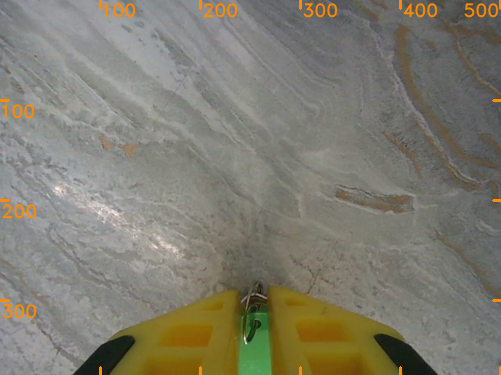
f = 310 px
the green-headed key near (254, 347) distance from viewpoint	10.3 centimetres.
